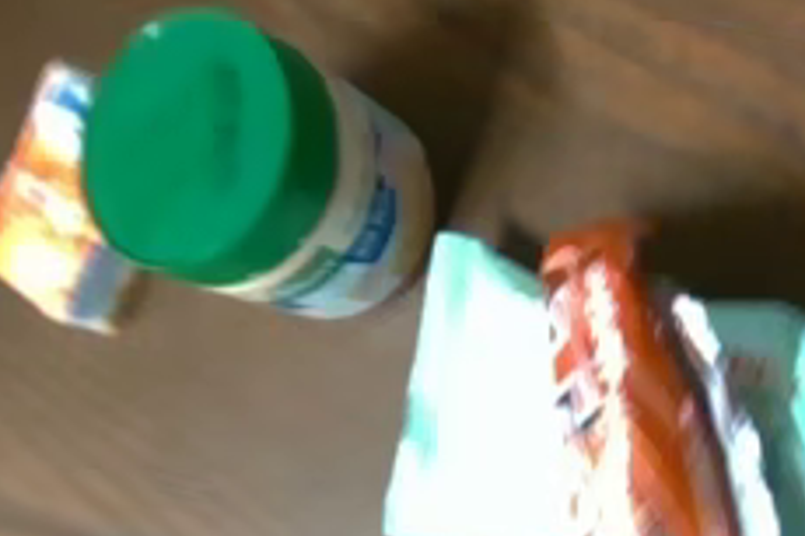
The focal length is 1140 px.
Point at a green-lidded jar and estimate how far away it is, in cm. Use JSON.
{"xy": [253, 166], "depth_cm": 26.5}
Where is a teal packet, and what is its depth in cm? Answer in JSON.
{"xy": [481, 474], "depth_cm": 30.0}
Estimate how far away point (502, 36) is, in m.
0.331
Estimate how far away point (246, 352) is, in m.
0.364
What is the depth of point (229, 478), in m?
0.364
